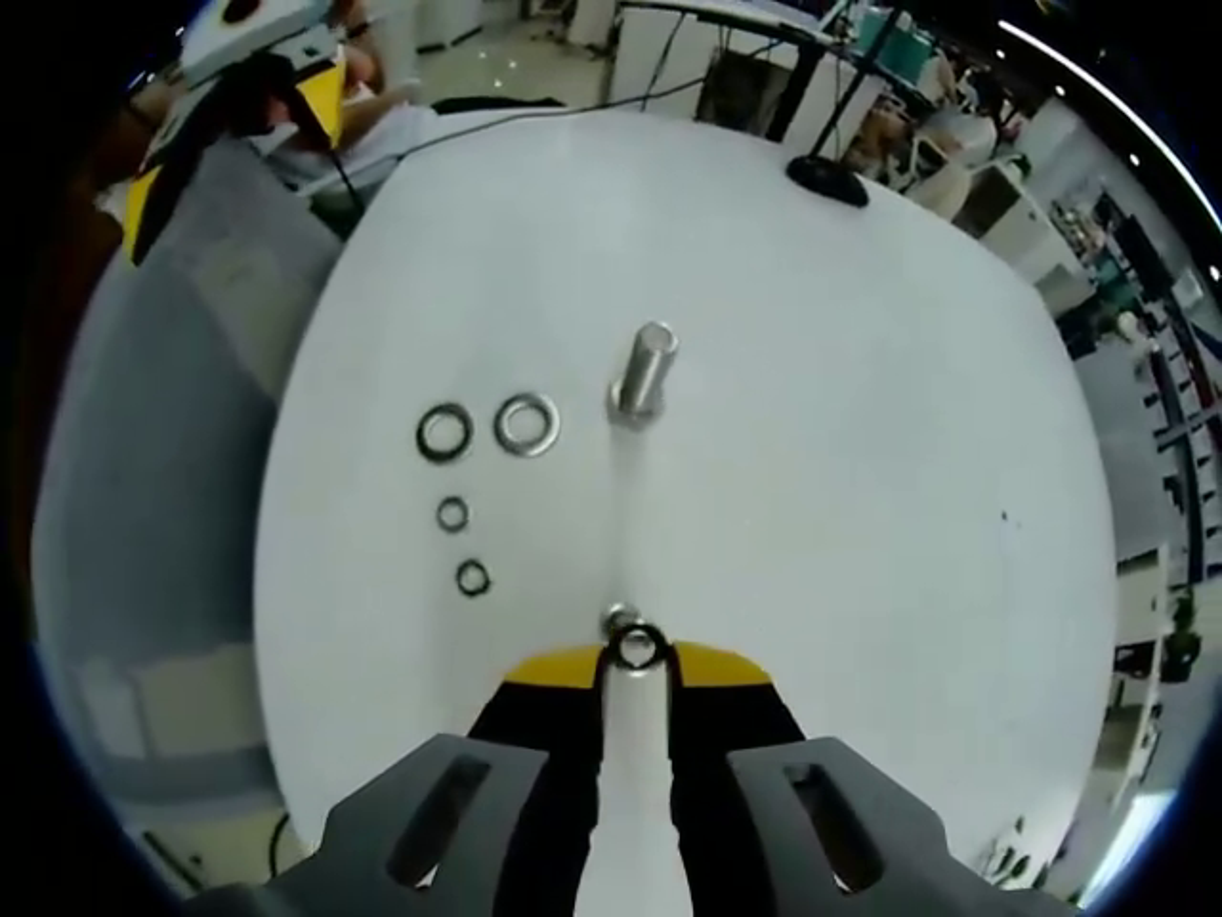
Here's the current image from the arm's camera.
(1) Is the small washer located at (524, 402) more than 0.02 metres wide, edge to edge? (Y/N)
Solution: Y
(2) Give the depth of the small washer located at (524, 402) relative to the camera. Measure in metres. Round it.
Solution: 0.22 metres.
